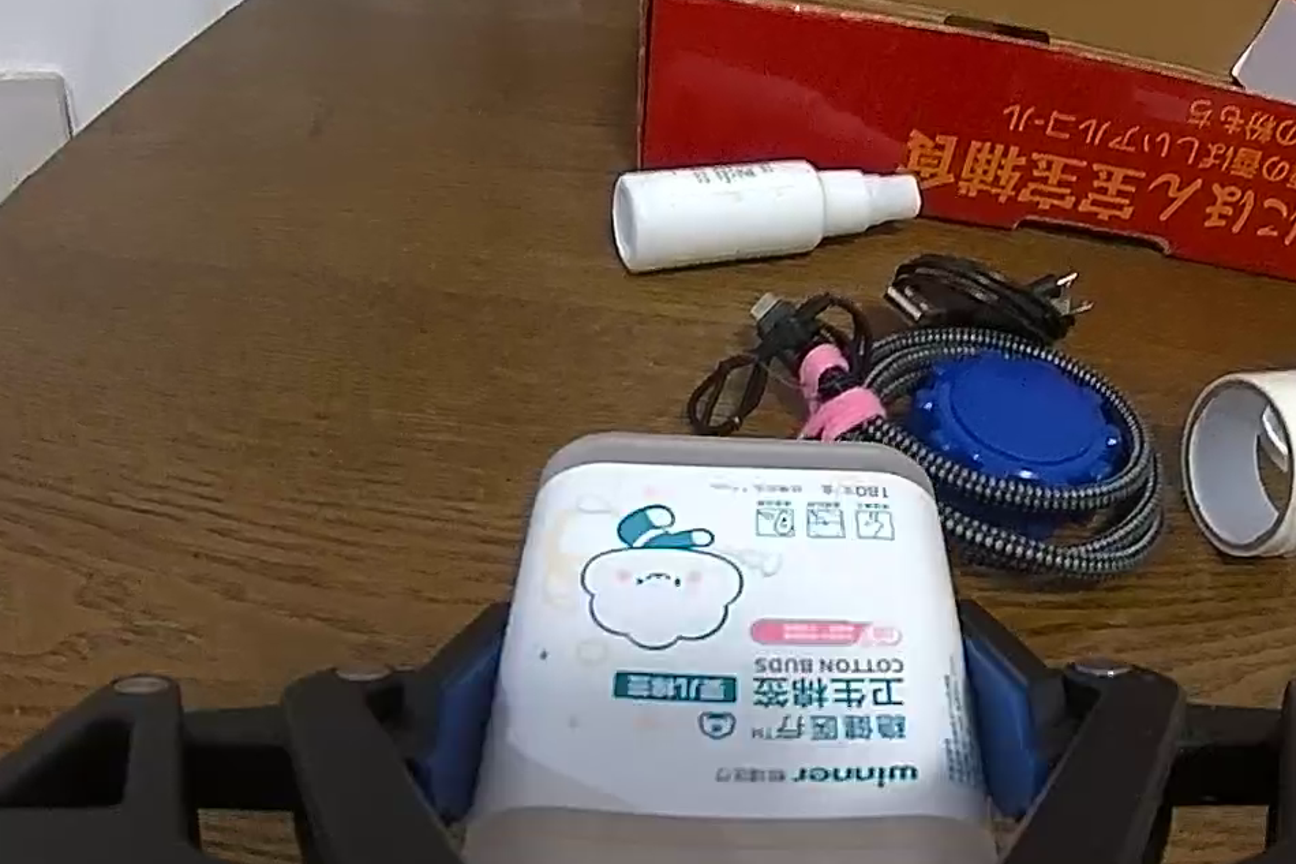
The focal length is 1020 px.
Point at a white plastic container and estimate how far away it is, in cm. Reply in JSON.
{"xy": [730, 709], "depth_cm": 11.5}
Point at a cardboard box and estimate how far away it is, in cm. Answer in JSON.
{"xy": [1049, 74], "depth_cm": 30.7}
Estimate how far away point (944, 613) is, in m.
0.127
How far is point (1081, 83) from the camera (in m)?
0.308
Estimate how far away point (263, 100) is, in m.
0.379
